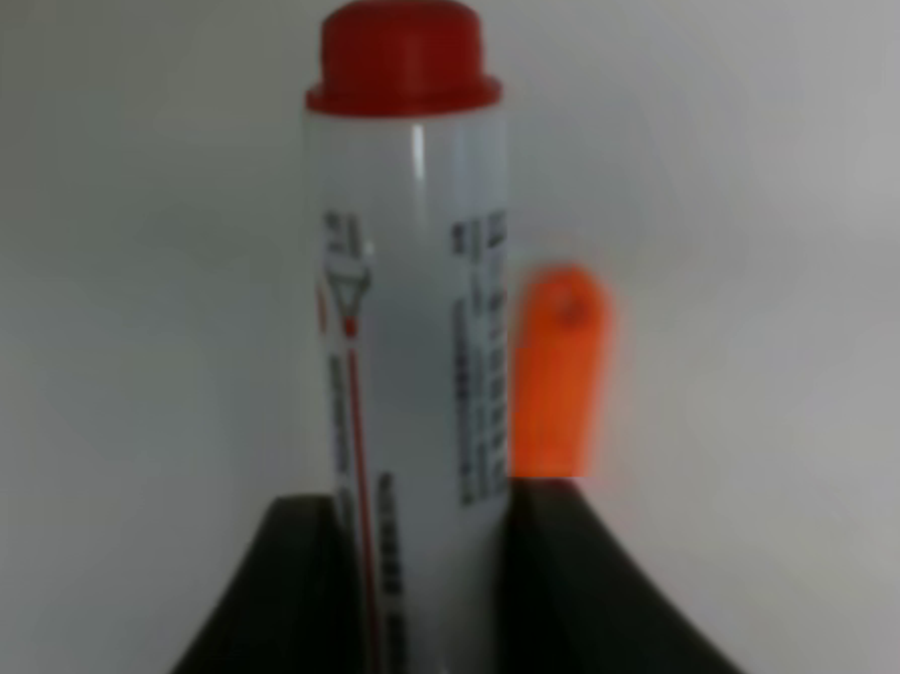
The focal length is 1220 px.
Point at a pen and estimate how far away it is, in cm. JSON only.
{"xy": [403, 339], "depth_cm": 9.6}
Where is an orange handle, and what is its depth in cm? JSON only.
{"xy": [560, 373], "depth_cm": 19.7}
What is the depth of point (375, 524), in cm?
10.2
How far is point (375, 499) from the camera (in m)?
0.101
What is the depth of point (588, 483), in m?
0.203
